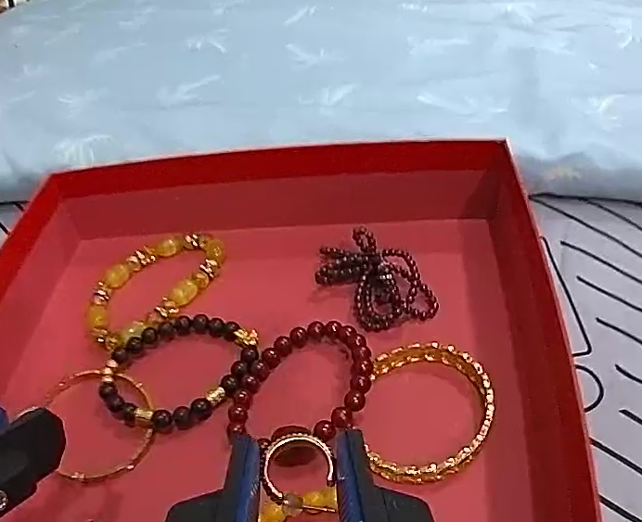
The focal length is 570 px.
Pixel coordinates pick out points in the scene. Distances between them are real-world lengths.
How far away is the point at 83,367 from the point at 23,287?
2.18 inches

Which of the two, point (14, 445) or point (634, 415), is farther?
point (634, 415)

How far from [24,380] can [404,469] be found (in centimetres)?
18.0

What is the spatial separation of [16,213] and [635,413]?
0.376 meters

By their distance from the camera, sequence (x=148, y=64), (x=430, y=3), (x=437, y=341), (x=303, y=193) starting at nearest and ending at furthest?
(x=437, y=341) → (x=303, y=193) → (x=148, y=64) → (x=430, y=3)

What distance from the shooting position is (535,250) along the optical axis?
0.202 m

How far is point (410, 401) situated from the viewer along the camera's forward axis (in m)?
0.214

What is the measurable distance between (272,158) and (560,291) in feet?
0.488

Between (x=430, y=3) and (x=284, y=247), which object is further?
(x=430, y=3)

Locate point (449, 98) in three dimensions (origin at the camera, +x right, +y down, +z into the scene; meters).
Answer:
(0.075, -0.095, 0.322)

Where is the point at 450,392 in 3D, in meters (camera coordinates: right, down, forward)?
(0.050, 0.050, 0.215)

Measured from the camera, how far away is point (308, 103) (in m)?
0.332

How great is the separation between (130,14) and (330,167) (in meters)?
0.376

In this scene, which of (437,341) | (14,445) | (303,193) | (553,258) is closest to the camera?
(14,445)

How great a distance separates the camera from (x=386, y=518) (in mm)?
87

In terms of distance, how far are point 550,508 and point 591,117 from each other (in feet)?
0.725

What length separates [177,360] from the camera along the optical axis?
244 mm

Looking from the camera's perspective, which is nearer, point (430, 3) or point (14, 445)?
point (14, 445)

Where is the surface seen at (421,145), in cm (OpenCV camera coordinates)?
(4.7, -5.4, 26.3)

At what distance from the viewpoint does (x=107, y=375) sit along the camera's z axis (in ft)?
0.757

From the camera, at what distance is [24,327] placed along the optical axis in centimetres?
25.9

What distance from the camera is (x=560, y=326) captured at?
0.558 feet

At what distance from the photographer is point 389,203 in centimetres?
28.5
